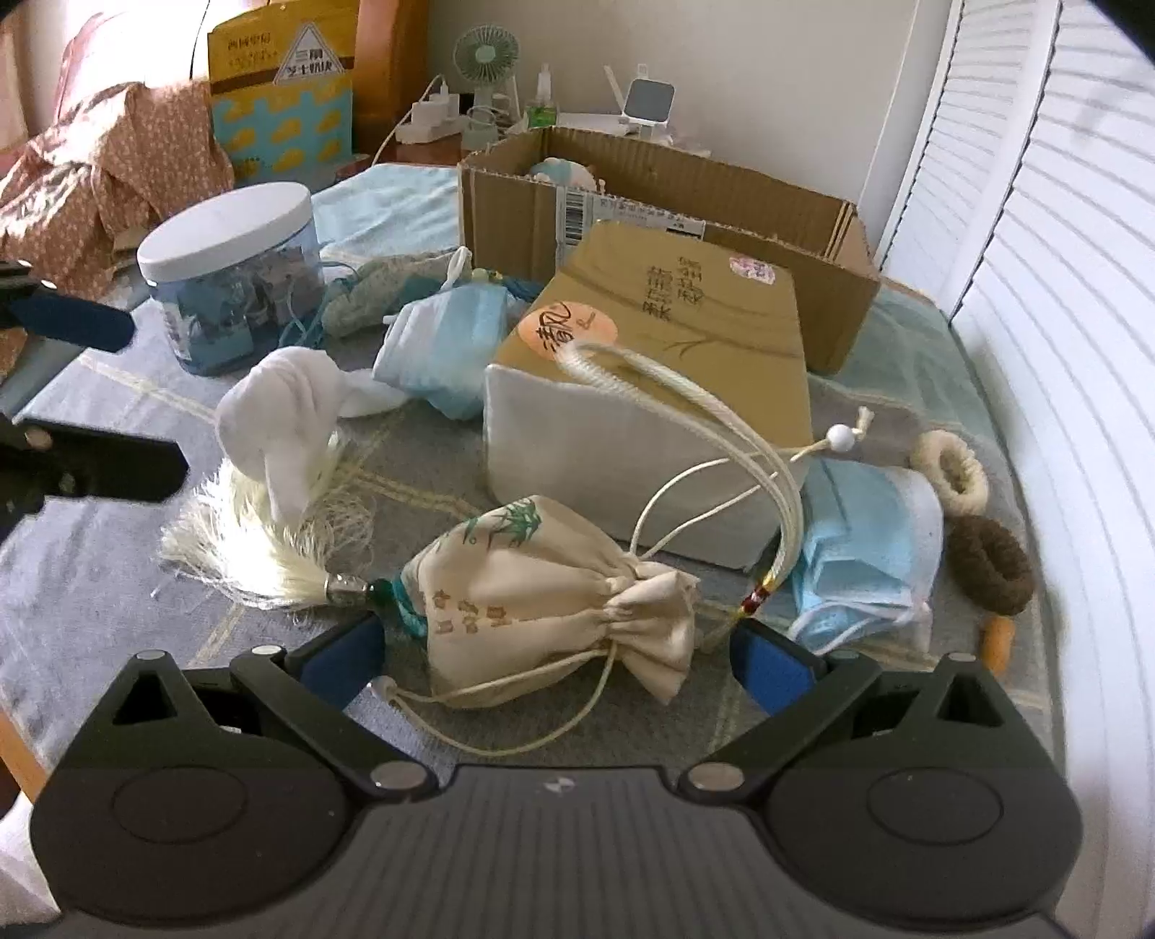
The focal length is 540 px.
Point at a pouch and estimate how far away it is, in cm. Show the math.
Pixel: (549, 584)
Edges: (534, 495), (539, 689)
Span in the image = √((539 - 534)² + (689 - 495)²) = 194 px
Real span ≈ 5.2 cm
Distance from the camera = focal length × real span / span in the image = 540 × 5.2 / 194 = 14.5 cm
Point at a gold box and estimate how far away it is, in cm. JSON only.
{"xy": [670, 324], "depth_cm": 16.3}
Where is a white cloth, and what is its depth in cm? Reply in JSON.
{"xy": [279, 426], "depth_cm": 16.3}
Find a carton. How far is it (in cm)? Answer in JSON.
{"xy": [794, 217], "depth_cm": 31.1}
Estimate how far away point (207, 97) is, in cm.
52.6
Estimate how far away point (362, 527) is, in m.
0.177
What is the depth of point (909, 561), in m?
0.137
